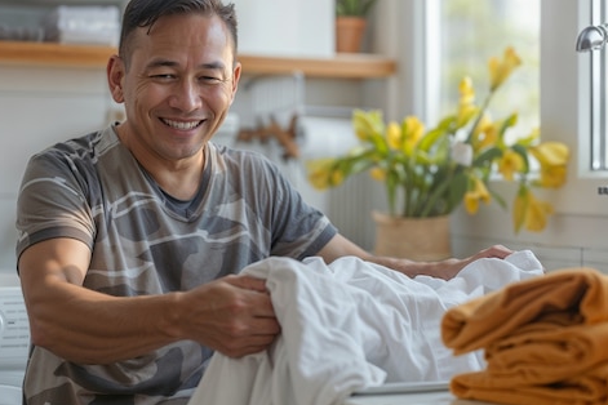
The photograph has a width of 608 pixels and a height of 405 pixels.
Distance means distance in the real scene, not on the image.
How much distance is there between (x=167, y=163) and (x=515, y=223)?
875 mm

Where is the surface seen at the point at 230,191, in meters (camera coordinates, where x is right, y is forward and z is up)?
(-0.12, 1.77, 0.02)

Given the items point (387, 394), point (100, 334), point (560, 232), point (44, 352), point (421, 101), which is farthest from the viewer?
point (421, 101)

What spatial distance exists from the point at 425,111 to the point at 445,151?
14.5 inches

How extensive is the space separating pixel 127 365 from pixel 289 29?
133cm

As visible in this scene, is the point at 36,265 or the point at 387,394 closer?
the point at 387,394

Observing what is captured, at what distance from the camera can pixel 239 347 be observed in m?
1.16

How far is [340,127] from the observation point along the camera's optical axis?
277cm

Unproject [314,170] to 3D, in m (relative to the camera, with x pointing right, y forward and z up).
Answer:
(0.02, 2.63, 0.08)

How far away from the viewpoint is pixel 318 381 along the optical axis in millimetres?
1066

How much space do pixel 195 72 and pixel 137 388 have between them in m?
0.48

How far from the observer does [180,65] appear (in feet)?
5.37

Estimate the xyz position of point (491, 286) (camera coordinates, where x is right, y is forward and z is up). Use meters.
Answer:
(0.23, 1.34, -0.10)

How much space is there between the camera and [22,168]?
2648 millimetres

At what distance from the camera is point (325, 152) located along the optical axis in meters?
2.73

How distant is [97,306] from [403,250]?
49.5 inches

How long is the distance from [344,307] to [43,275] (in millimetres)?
460

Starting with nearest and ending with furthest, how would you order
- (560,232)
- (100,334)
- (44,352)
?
(100,334), (44,352), (560,232)

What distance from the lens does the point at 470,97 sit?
2.42m

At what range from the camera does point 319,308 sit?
1127 millimetres

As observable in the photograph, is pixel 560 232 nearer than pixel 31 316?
No

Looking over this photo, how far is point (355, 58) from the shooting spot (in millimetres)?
2813

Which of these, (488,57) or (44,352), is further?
(488,57)
